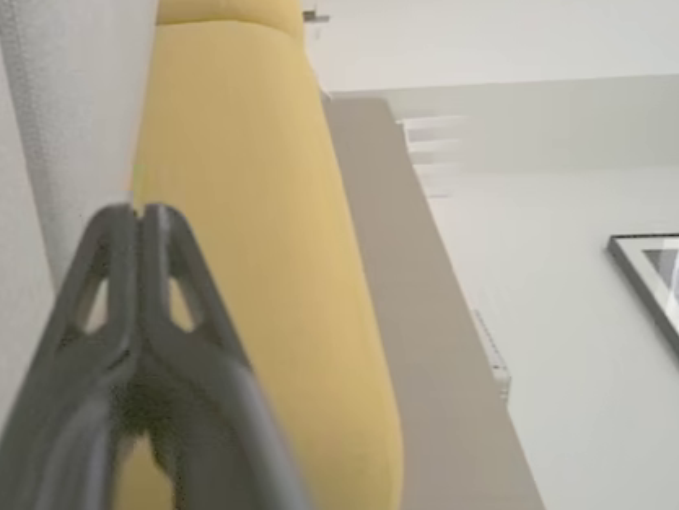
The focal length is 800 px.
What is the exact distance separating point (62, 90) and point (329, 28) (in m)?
1.859

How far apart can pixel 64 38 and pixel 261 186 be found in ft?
1.827

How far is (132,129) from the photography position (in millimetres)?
991

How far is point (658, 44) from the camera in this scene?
233.0 cm

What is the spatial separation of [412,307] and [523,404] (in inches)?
15.30

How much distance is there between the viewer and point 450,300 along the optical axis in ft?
4.845

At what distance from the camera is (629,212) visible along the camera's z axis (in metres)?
2.227

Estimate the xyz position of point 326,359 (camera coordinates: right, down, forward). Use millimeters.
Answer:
(-19, 114, 921)

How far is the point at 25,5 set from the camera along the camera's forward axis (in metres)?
0.565

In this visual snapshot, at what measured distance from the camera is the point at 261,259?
103.6 centimetres

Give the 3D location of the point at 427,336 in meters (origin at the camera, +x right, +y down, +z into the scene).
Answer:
(0.133, 0.129, 1.398)

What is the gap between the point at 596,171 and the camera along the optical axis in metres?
2.349

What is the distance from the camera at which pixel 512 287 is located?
1.978 metres

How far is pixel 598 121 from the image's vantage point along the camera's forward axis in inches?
88.43

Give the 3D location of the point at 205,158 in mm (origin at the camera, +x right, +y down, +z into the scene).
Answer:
(-204, -147, 1221)
